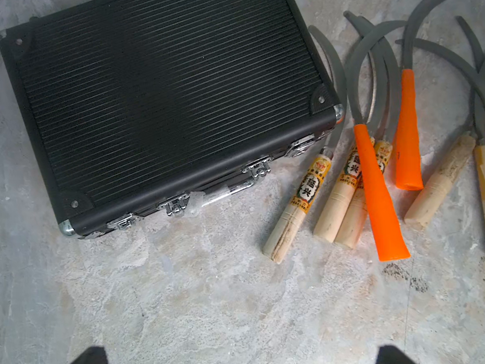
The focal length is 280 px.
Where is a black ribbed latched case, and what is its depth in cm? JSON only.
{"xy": [166, 96], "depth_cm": 27.2}
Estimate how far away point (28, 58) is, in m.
0.267
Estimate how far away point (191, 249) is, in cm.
31.6
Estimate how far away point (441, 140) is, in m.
0.351
